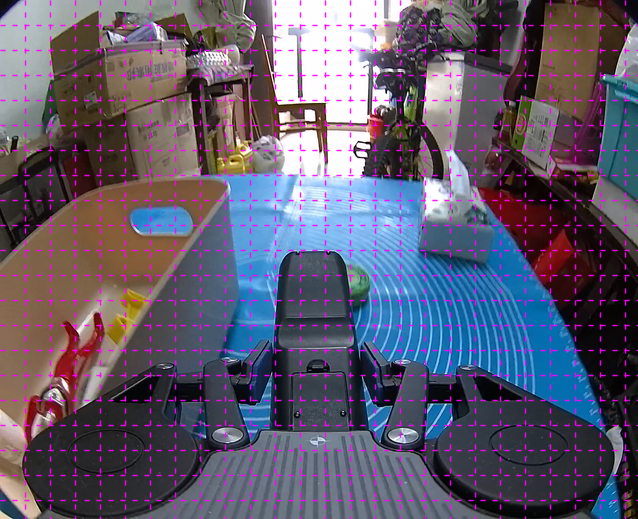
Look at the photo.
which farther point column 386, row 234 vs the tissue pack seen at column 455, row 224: point column 386, row 234
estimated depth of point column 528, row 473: 0.037 m
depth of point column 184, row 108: 0.948 m
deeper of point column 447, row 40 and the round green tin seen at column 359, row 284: point column 447, row 40
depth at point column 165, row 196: 0.251 m
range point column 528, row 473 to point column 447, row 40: 2.028 m
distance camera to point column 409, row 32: 1.363 m
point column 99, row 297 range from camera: 0.278 m
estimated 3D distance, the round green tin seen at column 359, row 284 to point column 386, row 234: 0.133 m
